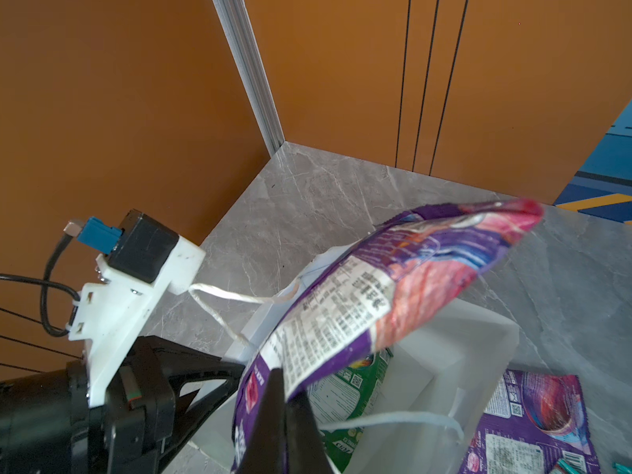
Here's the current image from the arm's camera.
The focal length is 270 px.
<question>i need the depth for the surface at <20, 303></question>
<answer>378 mm.</answer>
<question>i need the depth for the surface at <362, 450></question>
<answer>383 mm.</answer>
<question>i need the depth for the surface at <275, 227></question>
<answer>605 mm.</answer>
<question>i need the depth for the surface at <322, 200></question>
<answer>623 mm.</answer>
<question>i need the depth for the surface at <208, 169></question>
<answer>608 mm.</answer>
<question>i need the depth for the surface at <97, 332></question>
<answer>136 mm.</answer>
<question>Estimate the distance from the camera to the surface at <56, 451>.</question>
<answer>113 mm.</answer>
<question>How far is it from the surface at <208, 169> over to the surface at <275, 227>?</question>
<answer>209 mm.</answer>
